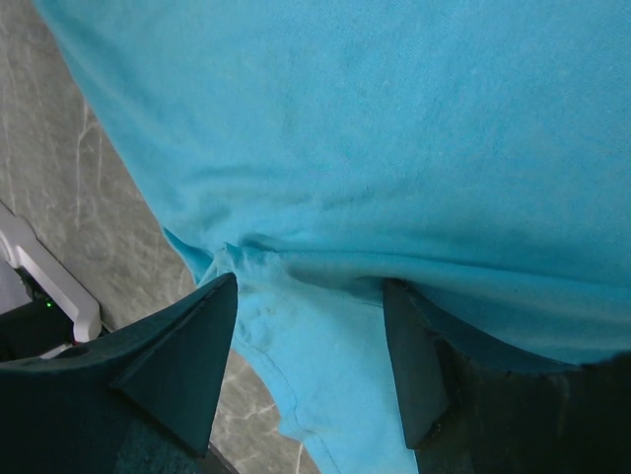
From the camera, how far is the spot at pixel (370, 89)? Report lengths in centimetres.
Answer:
12.8 cm.
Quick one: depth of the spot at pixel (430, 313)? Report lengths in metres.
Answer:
0.101 m.
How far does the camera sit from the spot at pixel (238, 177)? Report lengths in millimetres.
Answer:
179 mm.
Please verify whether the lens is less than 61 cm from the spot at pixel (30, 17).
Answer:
Yes.
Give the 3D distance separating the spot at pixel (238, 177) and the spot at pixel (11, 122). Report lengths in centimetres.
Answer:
32.1 cm.
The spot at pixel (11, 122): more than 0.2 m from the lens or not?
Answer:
Yes.
